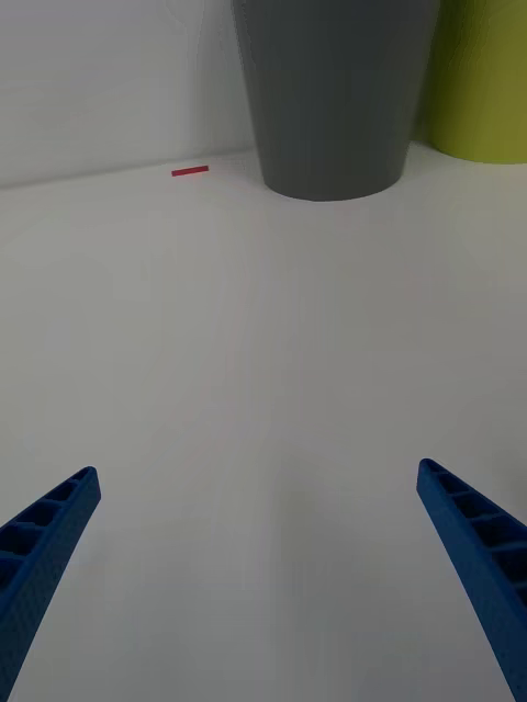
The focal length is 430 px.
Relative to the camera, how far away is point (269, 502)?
0.196 meters

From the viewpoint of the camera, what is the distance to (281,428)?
0.753ft

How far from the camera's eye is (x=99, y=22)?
45.0 cm

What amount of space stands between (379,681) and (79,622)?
112 mm

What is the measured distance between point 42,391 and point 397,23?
1.238ft

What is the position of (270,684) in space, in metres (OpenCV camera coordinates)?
(0.003, 0.111, 0.143)

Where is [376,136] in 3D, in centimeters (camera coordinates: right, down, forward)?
(10.5, -19.9, 39.3)

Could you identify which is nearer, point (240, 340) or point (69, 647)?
point (69, 647)

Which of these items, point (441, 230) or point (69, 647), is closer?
point (69, 647)

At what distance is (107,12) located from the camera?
44.6 cm

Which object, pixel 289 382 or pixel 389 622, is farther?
pixel 289 382

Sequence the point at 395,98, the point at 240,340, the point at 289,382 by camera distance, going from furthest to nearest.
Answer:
the point at 395,98
the point at 240,340
the point at 289,382

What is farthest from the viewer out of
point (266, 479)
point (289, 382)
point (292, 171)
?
point (292, 171)

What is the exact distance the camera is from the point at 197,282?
34.9 cm

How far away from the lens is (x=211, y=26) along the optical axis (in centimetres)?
46.5

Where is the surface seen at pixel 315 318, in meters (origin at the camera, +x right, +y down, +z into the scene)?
(0.037, -0.024, 0.300)

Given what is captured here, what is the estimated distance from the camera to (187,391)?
25.9 centimetres

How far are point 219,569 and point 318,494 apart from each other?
54mm

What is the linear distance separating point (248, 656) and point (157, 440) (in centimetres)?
11.4

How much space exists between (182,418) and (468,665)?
0.166m

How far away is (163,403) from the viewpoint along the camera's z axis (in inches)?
9.99

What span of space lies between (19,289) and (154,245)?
0.123m

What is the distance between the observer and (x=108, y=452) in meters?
0.230
